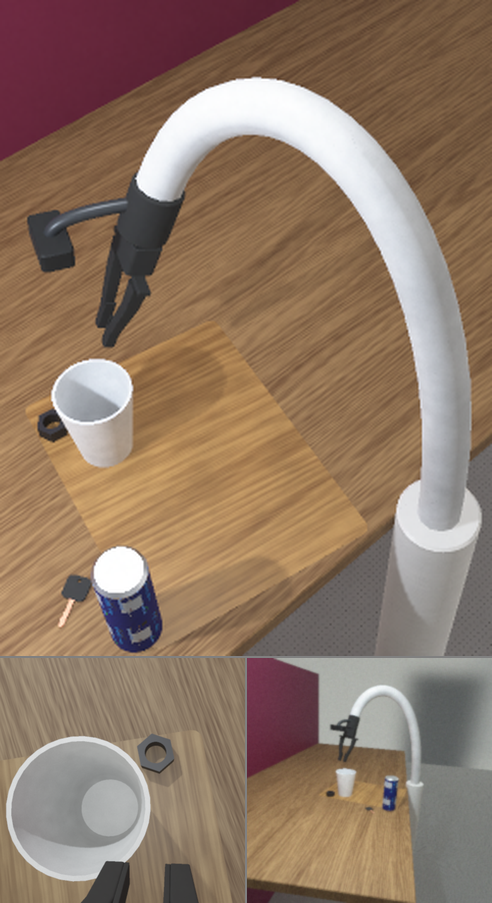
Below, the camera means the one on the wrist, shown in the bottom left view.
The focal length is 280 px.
Prompt: Must the jaws be moved left so they line up with the cup? Yes or no?
Response: yes

Prompt: How far forward until the jaws are level with the nut? Answer in a sentence.
Response: The forward offset of the nut from the gripper's fingertips along the tool axis is 15.3 centimeters.

Prompt: What's the depth to the cup? Answer in a sentence.
Response: The distance between the lens and the cup is 26.1 centimeters.

Prompt: For the tool to point directly at the nut, does it move up or down in the camera picture? Answer in a sentence.
Response: In the wrist camera image, pointing straight at the nut requires the gripper to move up.

